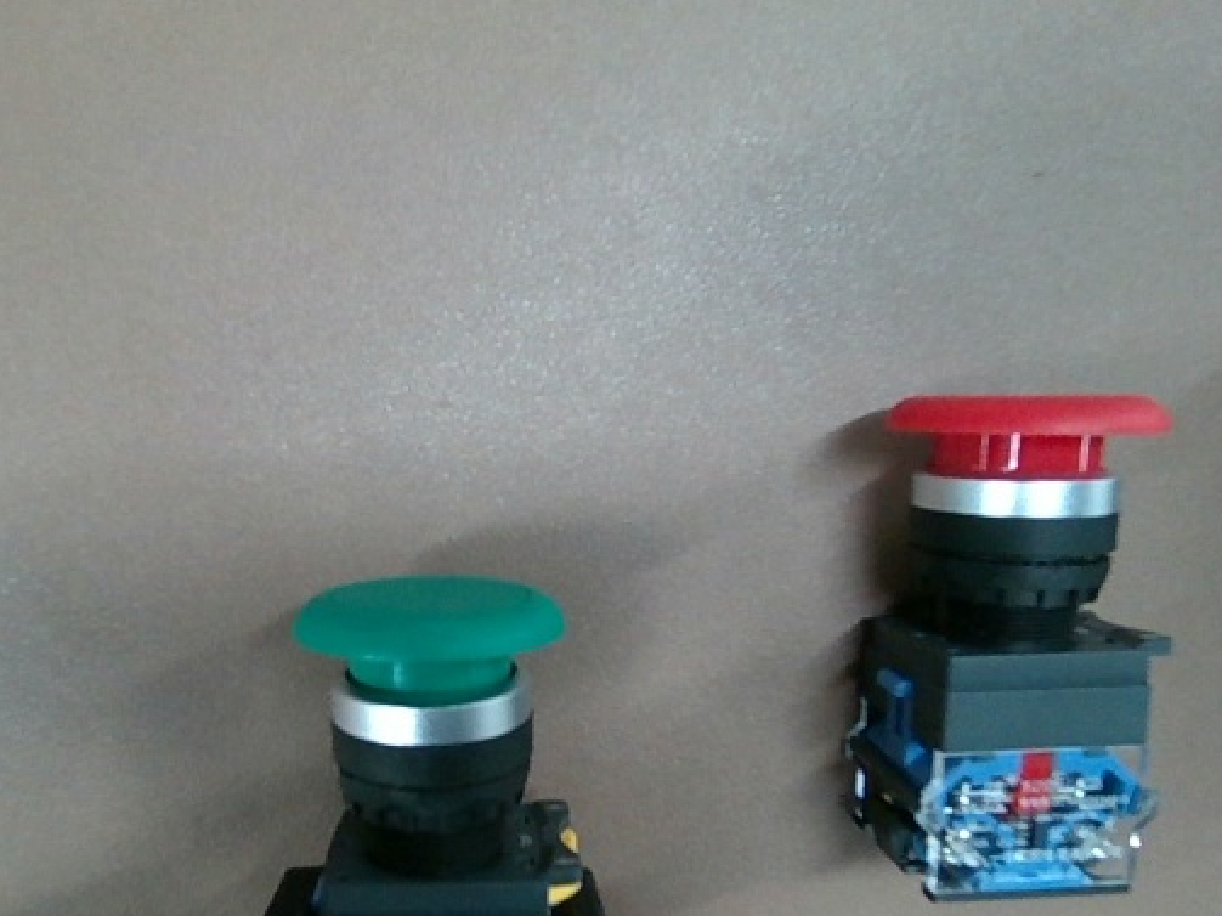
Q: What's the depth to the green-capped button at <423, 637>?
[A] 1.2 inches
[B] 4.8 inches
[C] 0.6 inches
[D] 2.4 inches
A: B
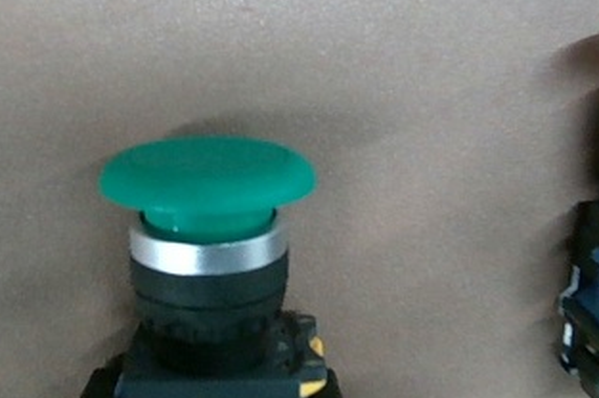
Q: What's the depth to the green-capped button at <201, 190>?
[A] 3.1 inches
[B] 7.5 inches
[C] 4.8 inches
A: C
